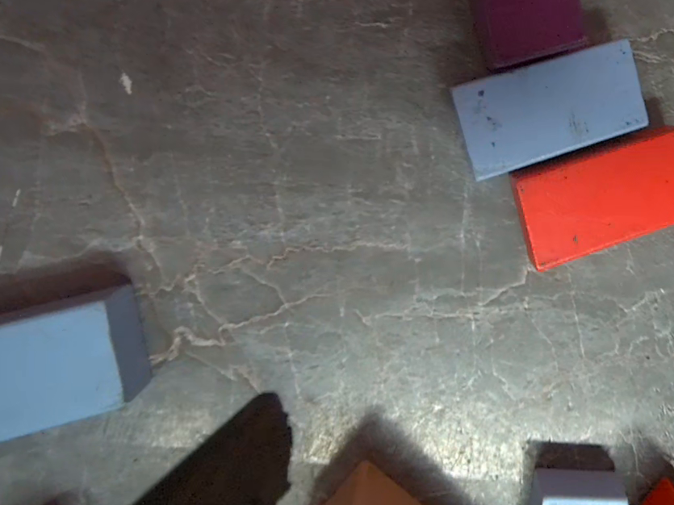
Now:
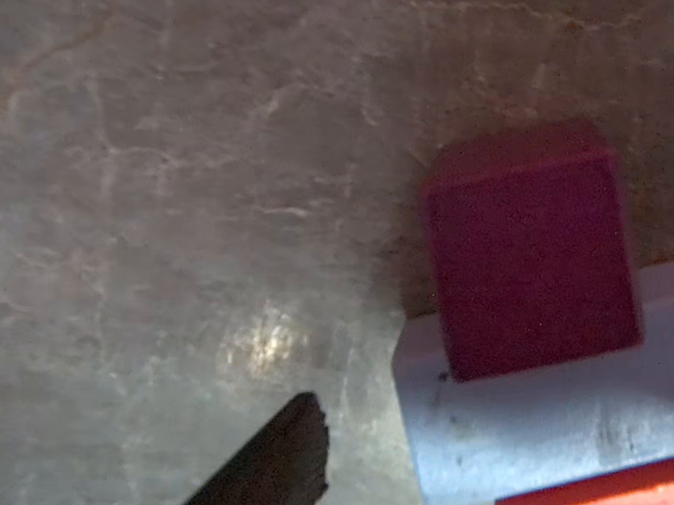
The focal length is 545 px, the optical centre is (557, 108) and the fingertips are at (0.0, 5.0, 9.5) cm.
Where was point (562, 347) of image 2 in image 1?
[551, 44]
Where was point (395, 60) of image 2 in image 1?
out of view
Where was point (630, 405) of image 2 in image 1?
[586, 105]
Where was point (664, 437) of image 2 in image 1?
[605, 125]
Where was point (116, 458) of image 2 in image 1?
[270, 192]
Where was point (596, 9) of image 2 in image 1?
out of view
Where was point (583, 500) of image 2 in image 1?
[564, 166]
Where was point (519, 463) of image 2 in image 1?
[526, 143]
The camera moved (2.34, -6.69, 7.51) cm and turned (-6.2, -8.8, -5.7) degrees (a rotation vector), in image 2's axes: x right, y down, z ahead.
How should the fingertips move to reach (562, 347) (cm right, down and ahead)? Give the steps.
Match in image 1: (551, 44)
Lens distortion: small
Without the rotation = (551, 44) rotated by (6.2, 8.8, 5.7) degrees = (645, -14)
Parallax in y = -14 - 347 = -361 px
Pixels from centre = -14 - 108 = -122 px
Depth = (focal length * move down - pixels from centre * move ahead) / parallax = (545 * (-6.69) - (-122) * 7.51) / (-361) = (-3646.05 - (-916.22)) / (-361) = -2729.83 / (-361) = 7.6 cm
Right of the camera: about 0.1 cm
Down from the camera: about 3.1 cm
From the fingertips = (right, down, depth) - fingertips = (0.1, 3.1, 7.6) - (0.0, 5.0, 9.5) = (0.1, -1.9, -1.9) cm
Between the fingers? no
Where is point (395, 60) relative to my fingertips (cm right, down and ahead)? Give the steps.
Match in image 1: out of view, so can't triangulate
Depth by eye: about 10.1 cm
Right of the camera = (x - centre x) * depth / focal length = (395 - 557) * 10.1 / 545 = -3.0 cm
Down from the camera = (y - centre y) * depth / focal length = (60 - 108) * 10.1 / 545 = -0.9 cm
From the fingertips = (right, down, depth) - fingertips = (-3.0, -0.9, 10.1) - (0.0, 5.0, 9.5) = (-3.0, -5.9, 0.6) cm
Between the fingers? no
